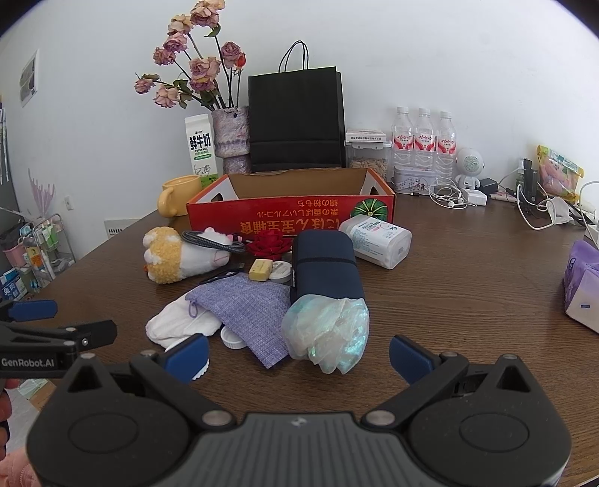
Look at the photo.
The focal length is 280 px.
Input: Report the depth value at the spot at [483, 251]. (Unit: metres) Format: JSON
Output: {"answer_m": 0.379}
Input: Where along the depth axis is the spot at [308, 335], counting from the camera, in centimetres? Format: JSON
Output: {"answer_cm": 19.6}
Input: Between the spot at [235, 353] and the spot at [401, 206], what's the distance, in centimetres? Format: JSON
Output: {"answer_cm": 47.5}
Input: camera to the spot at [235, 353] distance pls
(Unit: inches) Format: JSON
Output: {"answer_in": 9.5}
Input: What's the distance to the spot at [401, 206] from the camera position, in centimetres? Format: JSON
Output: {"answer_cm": 56.2}
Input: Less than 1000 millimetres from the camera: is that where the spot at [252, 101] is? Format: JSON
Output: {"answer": true}
